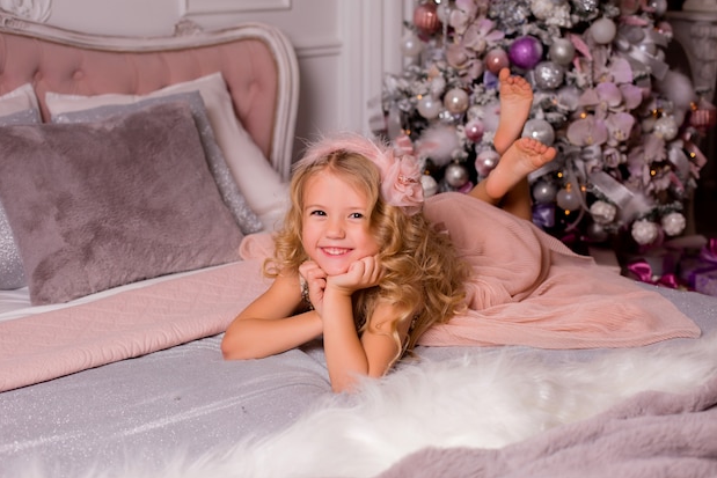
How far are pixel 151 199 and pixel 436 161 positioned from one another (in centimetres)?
119

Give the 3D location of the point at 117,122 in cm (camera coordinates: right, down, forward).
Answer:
(-60, -29, 252)

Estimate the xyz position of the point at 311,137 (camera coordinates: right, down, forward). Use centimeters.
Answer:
(-18, -38, 381)

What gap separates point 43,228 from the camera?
88.9 inches

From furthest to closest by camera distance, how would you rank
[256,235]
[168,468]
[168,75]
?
[168,75] > [256,235] > [168,468]

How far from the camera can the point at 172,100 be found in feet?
9.29

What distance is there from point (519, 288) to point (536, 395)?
0.61 meters

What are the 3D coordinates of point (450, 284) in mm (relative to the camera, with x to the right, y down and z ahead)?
(187, 92, 2063)

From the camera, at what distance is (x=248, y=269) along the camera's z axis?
2373mm

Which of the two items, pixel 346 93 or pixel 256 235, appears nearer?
pixel 256 235

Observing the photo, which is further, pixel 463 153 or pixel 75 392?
pixel 463 153

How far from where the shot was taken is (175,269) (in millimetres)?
2404

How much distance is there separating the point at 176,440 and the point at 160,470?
0.45 ft

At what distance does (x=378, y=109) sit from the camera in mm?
3635

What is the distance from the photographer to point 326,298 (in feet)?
6.00

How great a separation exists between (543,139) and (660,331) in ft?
3.80

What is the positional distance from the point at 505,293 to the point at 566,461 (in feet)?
2.67

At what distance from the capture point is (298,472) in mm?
1392

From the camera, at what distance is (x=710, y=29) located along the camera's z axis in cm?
410

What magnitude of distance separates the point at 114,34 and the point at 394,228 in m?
1.64

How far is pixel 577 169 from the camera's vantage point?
3245 millimetres

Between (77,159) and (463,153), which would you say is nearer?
(77,159)

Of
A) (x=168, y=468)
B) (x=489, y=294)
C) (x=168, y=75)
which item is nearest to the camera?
(x=168, y=468)
